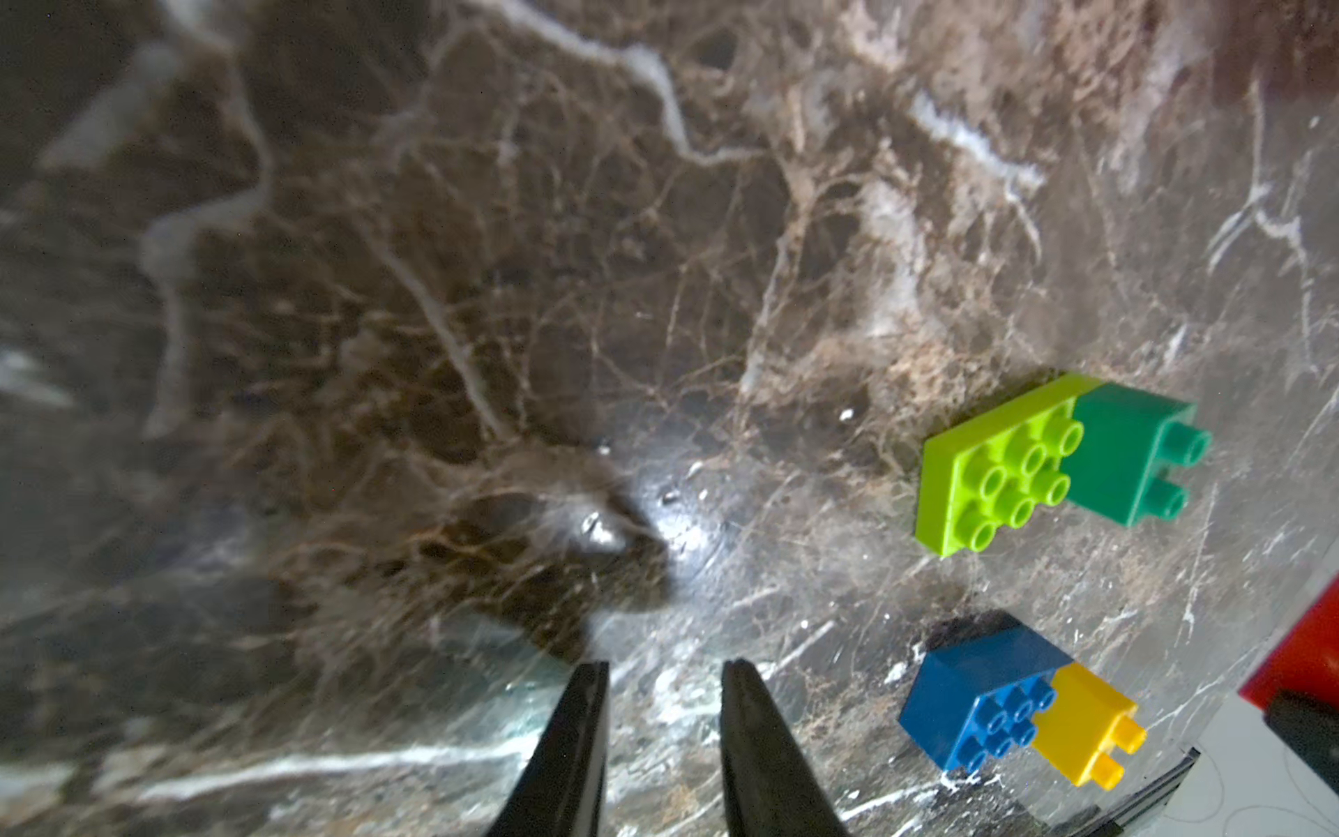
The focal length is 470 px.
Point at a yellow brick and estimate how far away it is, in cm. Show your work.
Location: (1090, 725)
Edge pixels: (1058, 769), (1114, 689)
Span in the image = √((1114 - 1058)² + (769 - 689)²) = 98 px
True span ≈ 3.4 cm
Depth = focal length × true span / span in the image = 470 × 3.4 / 98 = 16.3 cm
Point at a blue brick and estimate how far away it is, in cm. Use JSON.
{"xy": [978, 695], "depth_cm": 15.2}
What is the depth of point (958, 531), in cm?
12.7
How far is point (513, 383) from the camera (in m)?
0.075
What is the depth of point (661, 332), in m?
0.083
